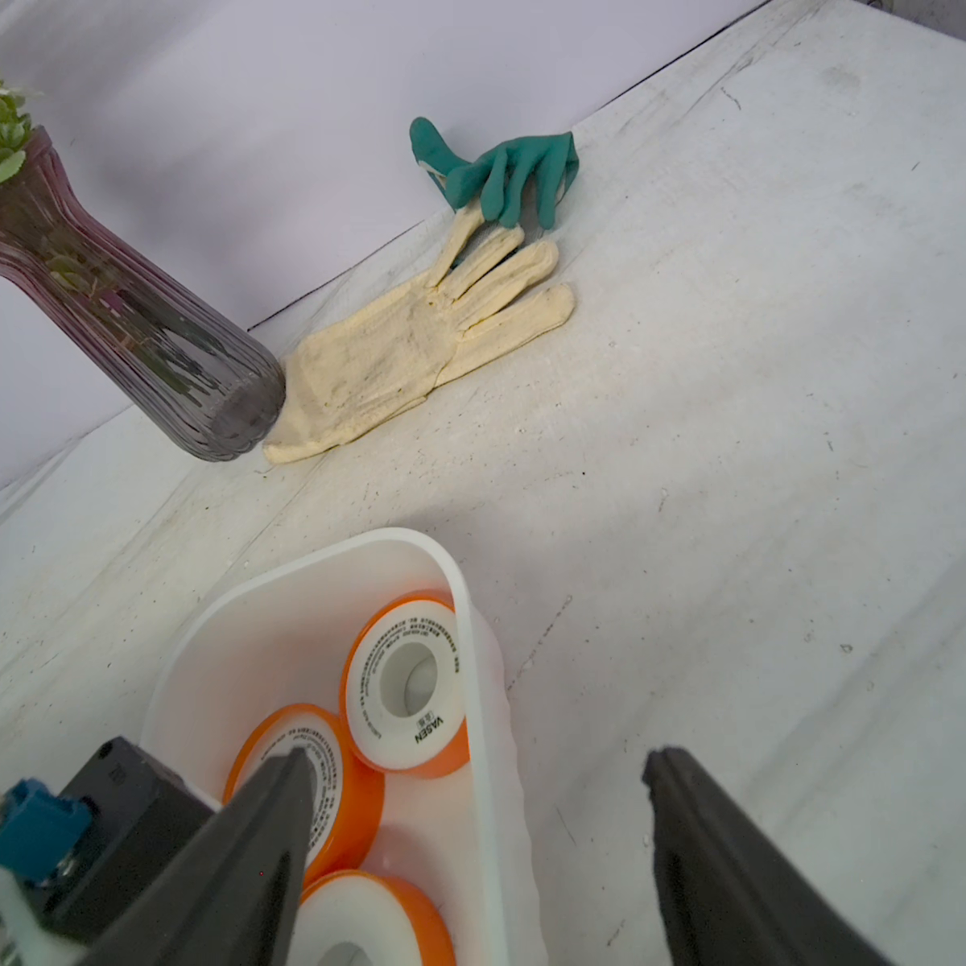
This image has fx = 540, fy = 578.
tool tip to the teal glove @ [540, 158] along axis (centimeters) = 39
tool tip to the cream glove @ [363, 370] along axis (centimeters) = 35
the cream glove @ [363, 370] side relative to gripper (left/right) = left
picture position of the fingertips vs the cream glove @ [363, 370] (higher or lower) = lower
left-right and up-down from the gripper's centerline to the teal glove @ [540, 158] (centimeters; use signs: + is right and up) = [5, 10]
